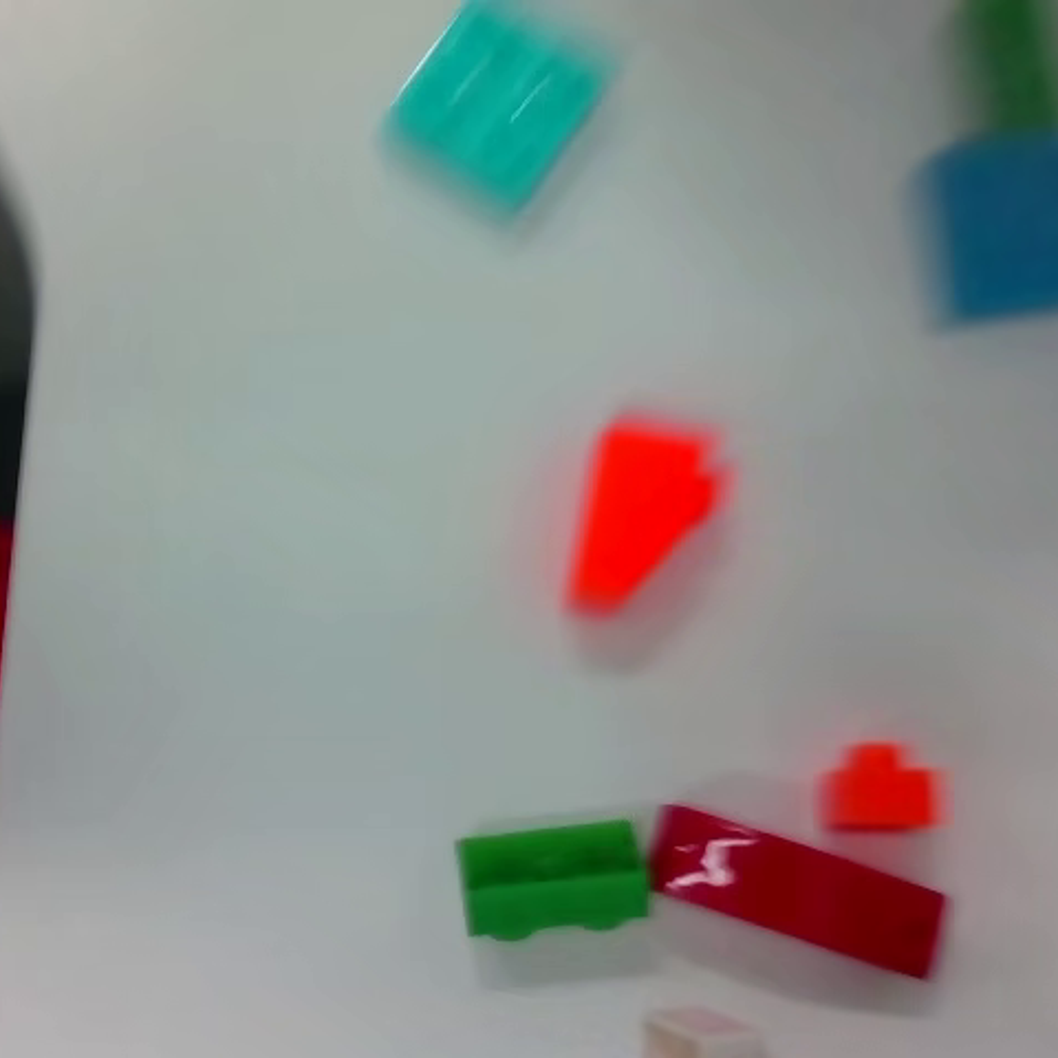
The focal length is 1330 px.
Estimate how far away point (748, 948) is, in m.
0.234
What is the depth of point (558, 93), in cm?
25.5
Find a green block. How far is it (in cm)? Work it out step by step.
Pixel: (563, 876)
Edge pixels: (464, 892), (643, 870)
Size in pixels = √((643 - 464)² + (892 - 870)²) = 180 px
Real size ≈ 3.0 cm
Depth = focal length × real size / size in pixels = 1330 × 3.0 / 180 = 22.2 cm
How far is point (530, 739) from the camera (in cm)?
24.2
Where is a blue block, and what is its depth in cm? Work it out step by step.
Pixel: (505, 89)
Edge pixels: (431, 51), (566, 142)
Size in pixels = √((566 - 431)² + (142 - 51)²) = 163 px
Real size ≈ 3.1 cm
Depth = focal length × real size / size in pixels = 1330 × 3.1 / 163 = 25.3 cm
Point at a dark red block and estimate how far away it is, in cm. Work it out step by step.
Pixel: (730, 869)
Edge pixels: (655, 842), (937, 938)
Size in pixels = √((937 - 655)² + (938 - 842)²) = 298 px
Real size ≈ 4.8 cm
Depth = focal length × real size / size in pixels = 1330 × 4.8 / 298 = 21.4 cm
